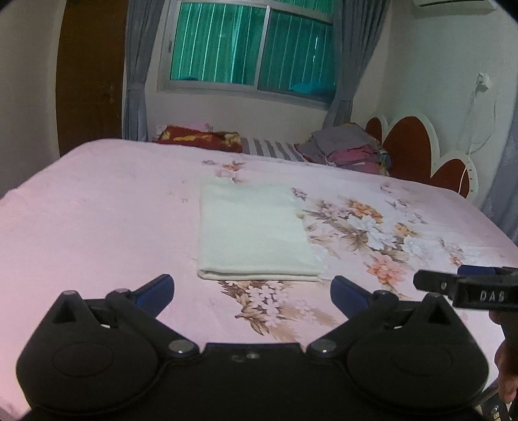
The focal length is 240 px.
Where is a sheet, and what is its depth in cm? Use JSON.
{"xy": [110, 217], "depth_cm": 37.8}
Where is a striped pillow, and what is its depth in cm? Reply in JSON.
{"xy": [263, 148], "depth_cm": 182.8}
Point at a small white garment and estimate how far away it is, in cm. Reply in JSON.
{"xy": [252, 235], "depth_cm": 36.3}
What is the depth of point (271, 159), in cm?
78.6
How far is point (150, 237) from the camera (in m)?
0.359
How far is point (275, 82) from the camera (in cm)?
189.5
